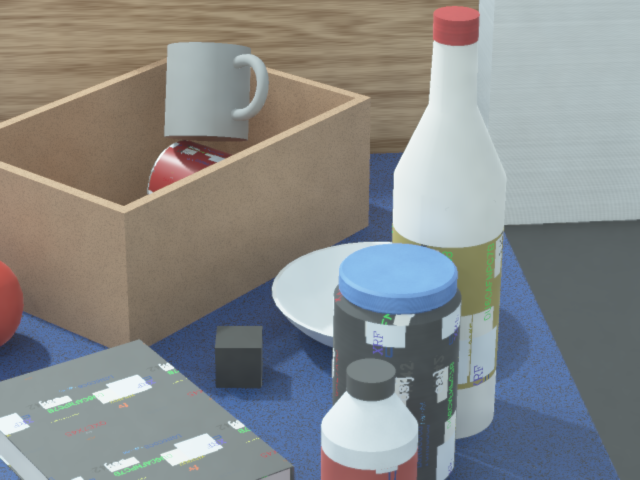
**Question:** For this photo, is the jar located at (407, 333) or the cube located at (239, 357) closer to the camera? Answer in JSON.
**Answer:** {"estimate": "jar"}

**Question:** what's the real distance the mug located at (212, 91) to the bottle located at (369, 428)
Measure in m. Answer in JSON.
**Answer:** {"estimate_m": 0.49}

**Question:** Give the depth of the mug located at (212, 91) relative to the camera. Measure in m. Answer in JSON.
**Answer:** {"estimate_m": 1.53}

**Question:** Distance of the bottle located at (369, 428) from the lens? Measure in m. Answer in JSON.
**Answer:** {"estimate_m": 1.12}

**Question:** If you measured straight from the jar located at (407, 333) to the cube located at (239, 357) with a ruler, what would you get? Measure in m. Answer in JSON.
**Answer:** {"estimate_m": 0.21}

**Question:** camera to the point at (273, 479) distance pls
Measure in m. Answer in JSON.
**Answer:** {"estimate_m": 1.22}

